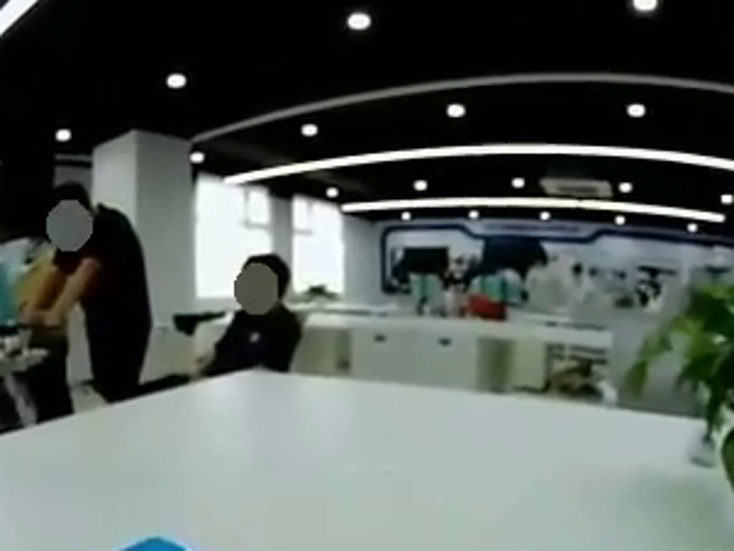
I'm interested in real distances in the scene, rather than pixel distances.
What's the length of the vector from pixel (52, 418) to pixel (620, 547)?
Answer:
247 centimetres
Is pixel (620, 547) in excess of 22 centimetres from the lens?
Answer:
Yes
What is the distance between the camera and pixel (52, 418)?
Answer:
209 centimetres
